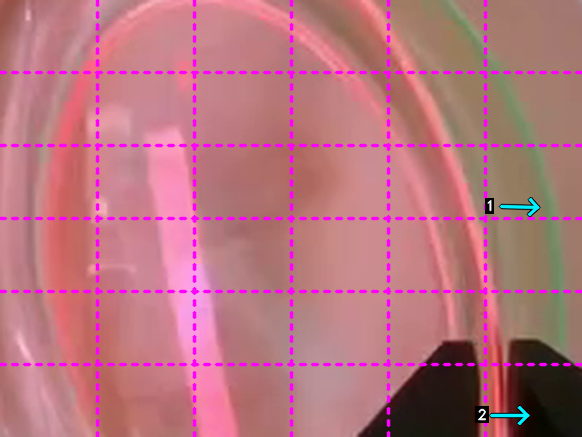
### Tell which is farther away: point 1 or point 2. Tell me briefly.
Of point 1 and point 2, the one farther from the camera is point 1.

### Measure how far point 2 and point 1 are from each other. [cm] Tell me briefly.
Taking depth into account, point 2 and point 1 are 5.4 cm apart.

